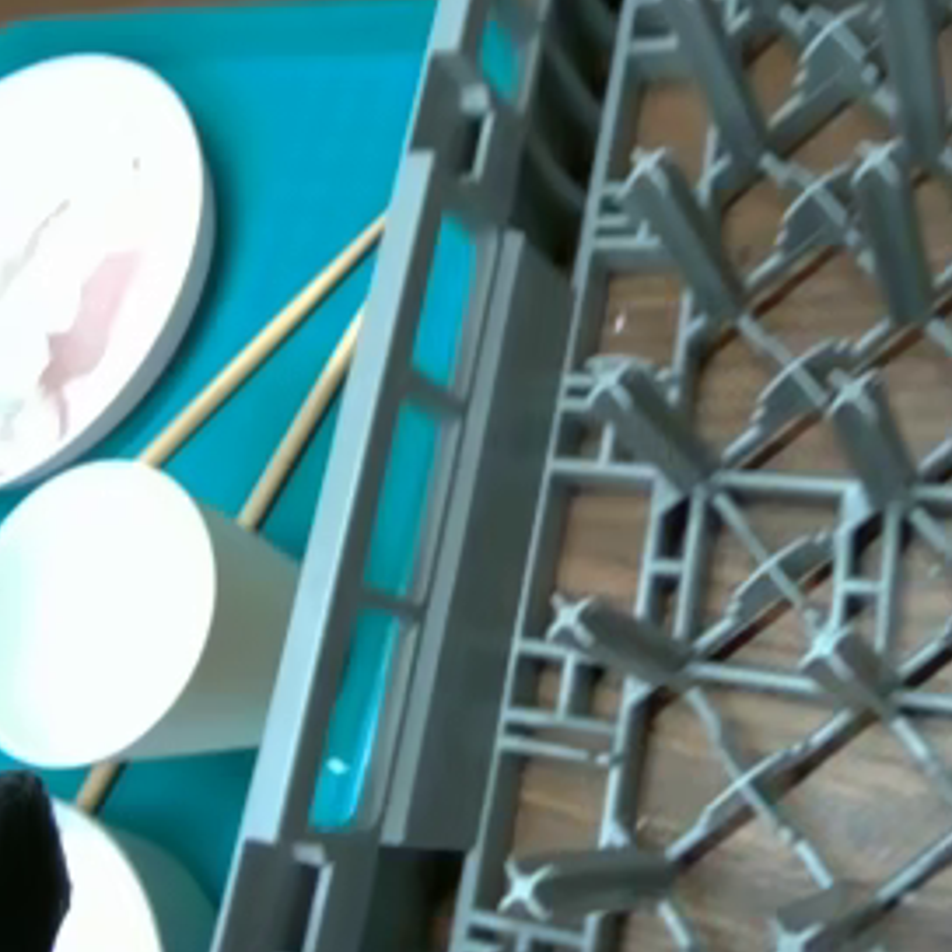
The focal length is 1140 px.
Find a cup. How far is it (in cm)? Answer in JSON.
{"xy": [103, 621], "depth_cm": 28.6}
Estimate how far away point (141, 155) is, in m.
0.44
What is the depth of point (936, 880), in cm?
27.1
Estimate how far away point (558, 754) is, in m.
0.30
